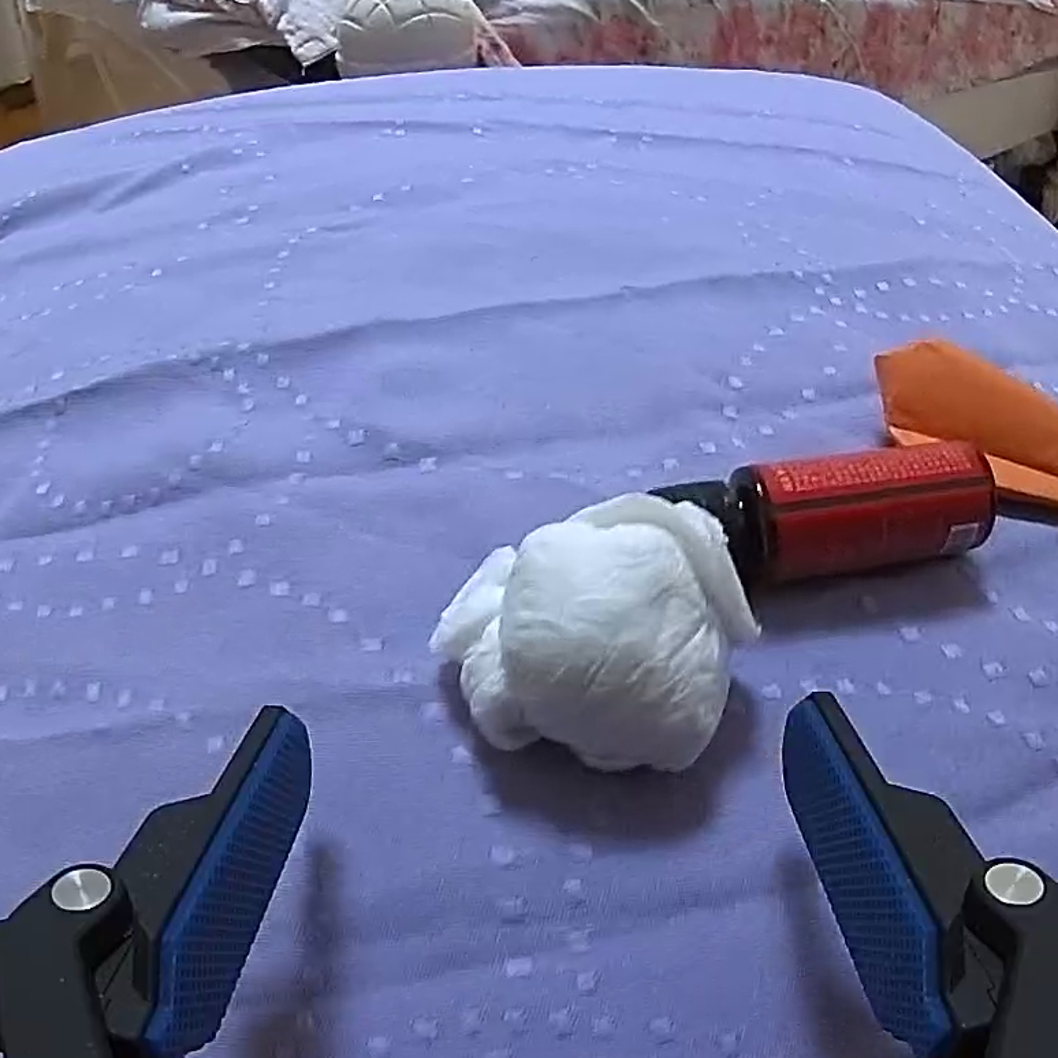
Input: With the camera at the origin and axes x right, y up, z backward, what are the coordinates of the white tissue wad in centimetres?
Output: (0.7, -1.8, -11.6)
